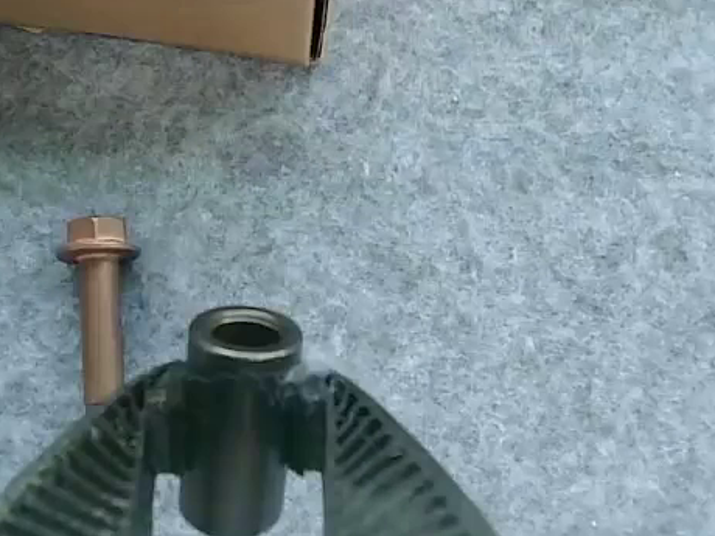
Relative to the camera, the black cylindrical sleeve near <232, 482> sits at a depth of 114 millimetres.
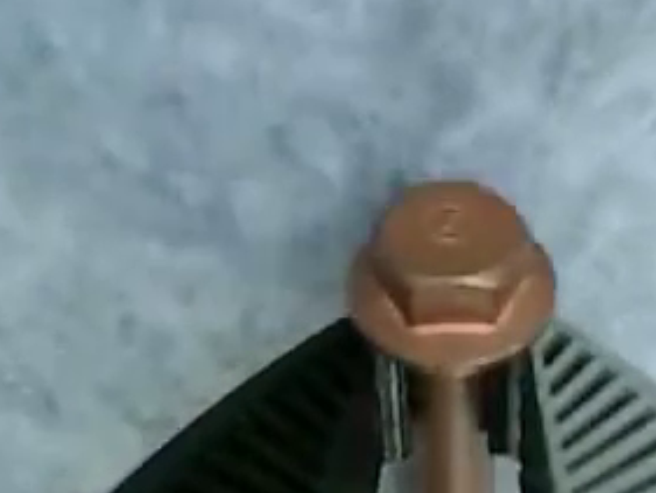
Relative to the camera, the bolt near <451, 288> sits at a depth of 96 millimetres.
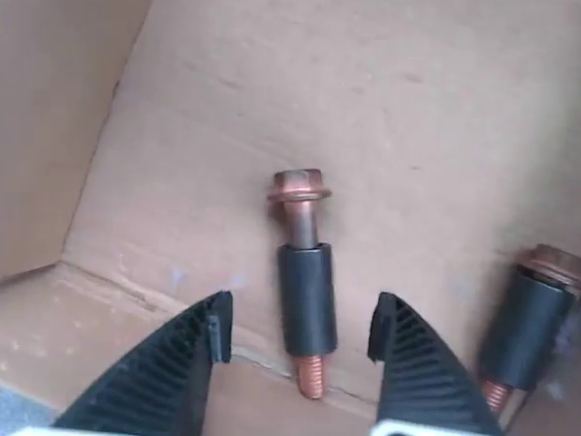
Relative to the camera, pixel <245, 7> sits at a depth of 148 millimetres.
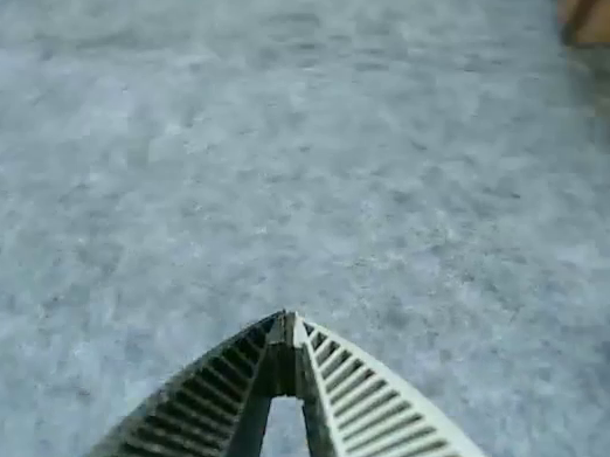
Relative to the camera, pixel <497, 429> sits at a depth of 131 millimetres.
